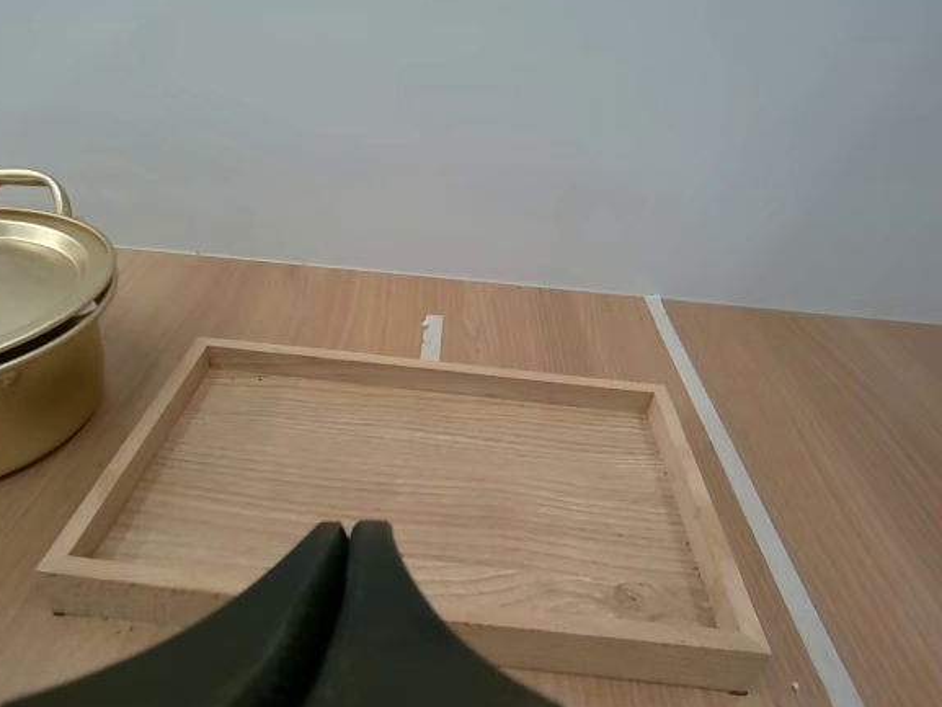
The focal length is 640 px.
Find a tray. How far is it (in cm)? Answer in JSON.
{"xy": [544, 498], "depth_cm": 29.2}
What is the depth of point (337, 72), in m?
0.405
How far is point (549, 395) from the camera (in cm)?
34.7
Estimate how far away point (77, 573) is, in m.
0.226
